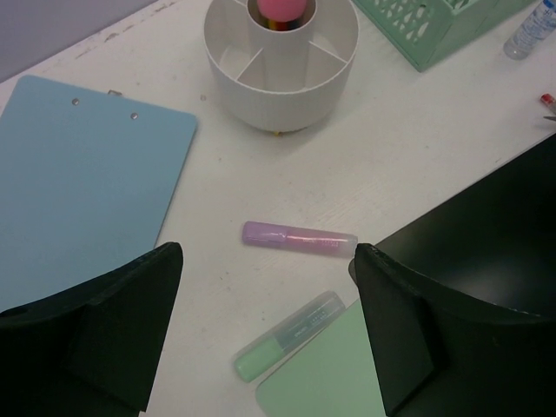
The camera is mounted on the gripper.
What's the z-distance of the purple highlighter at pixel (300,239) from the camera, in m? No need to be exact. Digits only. 0.35
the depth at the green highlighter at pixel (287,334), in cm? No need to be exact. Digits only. 33
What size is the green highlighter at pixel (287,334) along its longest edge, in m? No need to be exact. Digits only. 0.12
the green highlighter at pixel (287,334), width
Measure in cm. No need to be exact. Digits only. 3
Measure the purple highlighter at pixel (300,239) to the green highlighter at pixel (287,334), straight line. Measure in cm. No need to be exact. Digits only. 9
